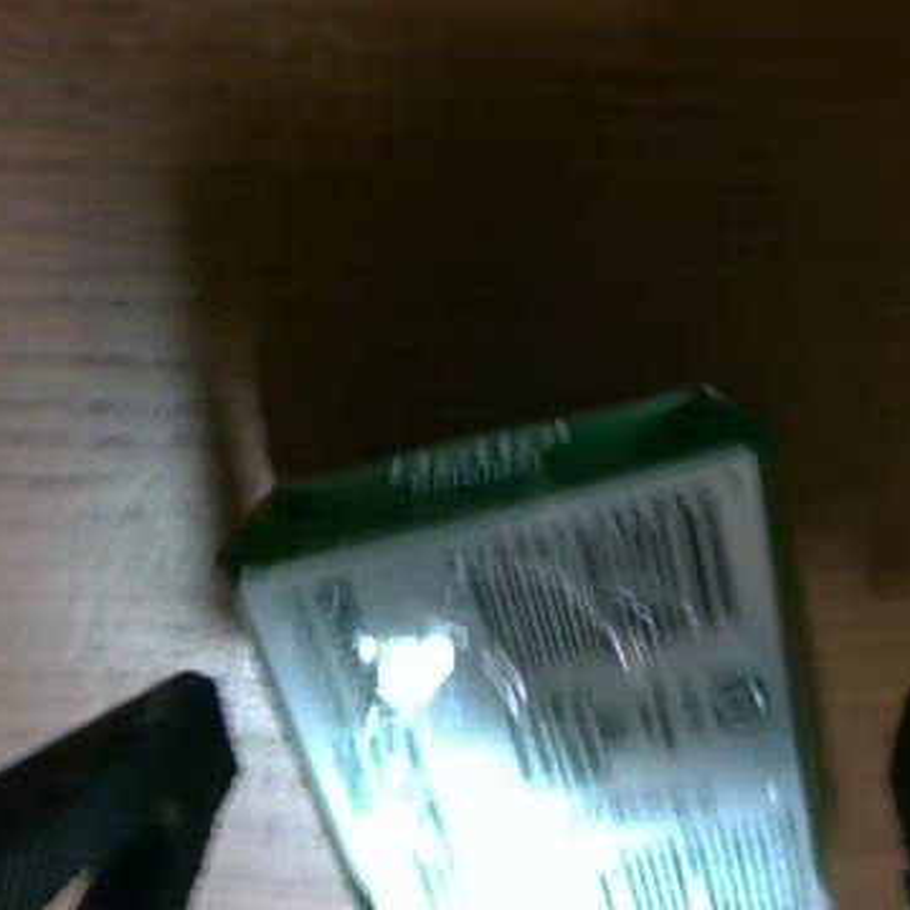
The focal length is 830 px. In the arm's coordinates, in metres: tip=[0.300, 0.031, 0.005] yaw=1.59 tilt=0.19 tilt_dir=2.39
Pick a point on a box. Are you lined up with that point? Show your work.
Box: at (518, 589)
Going straight down, the gripper lands at: (545, 752)
Offset right in the picture ≈ -0.004 m
Offset up in the picture ≈ 0.024 m
Picture right, in the arm's axes = (cos(yaw), sin(yaw)) = (cos(1.59), sin(1.59)) = (-0.019, 1.000)
Picture up, in the arm's axes = (-sin(yaw), cos(yaw)) = (-1.000, -0.019)
Move = offset right × picture right + offset up × picture up = -0.004 × (-0.019, 1.000) + 0.024 × (-1.000, -0.019) = (-0.024, -0.004) m
Goal = tip + move = (0.300, 0.031) + (-0.024, -0.004) = (0.276, 0.027) m
Distance to move = √((-0.024)² + (-0.004)²) = 0.024 m
Lined up (within 0.02 m)? 0.024 ≥ 0.02, so no
